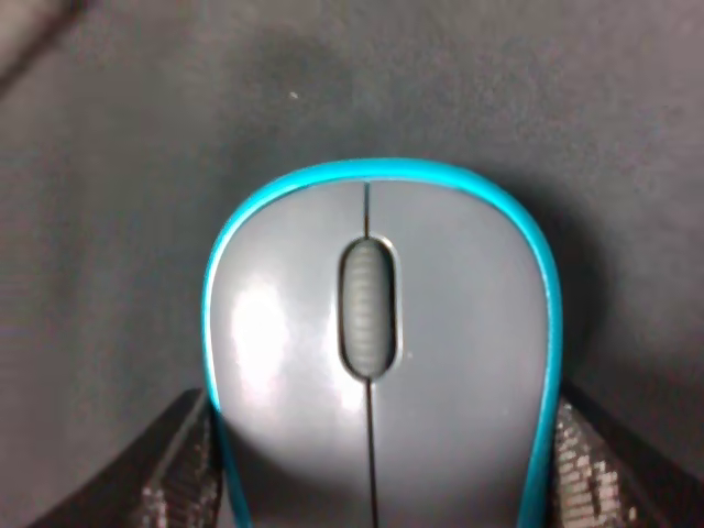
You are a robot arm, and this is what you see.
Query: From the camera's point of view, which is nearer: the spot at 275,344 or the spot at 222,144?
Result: the spot at 275,344
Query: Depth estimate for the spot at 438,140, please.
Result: 0.135 m
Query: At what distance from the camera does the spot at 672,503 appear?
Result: 0.089 m
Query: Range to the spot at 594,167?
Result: 0.134 m
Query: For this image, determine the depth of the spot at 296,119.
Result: 0.136 m
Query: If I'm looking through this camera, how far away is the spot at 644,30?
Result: 0.123 m
